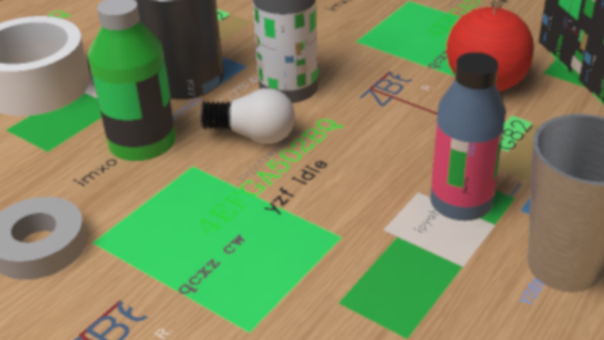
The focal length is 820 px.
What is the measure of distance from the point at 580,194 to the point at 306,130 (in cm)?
28.9

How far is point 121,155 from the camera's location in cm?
70.8

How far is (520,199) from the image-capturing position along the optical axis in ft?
2.148

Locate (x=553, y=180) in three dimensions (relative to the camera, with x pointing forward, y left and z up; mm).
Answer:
(516, -161, -7)

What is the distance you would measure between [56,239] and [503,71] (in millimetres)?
404

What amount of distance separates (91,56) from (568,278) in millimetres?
402

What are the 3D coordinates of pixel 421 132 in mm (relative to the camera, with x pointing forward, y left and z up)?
(729, -107, 34)

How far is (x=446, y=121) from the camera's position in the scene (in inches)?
23.24

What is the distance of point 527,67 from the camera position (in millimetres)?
743

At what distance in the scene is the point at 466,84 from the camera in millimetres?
572

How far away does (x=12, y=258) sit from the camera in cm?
59.8

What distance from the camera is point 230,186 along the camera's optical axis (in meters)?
0.679

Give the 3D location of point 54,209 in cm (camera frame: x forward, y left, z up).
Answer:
(63.6, 18.6, -2.9)

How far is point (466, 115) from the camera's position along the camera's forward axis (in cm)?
57.9

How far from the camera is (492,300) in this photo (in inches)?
22.63
